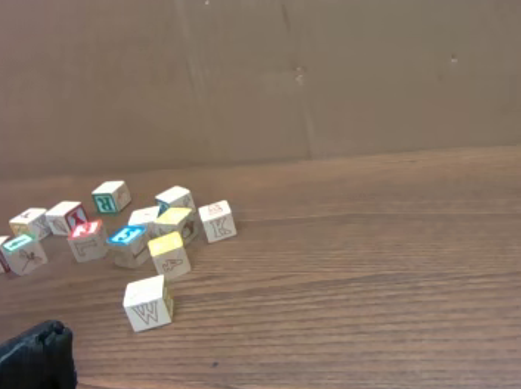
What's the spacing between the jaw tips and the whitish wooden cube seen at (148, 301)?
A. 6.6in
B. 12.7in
B.
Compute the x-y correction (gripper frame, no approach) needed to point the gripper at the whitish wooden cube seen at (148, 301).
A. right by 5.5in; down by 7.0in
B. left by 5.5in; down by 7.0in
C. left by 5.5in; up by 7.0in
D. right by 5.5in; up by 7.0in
B.
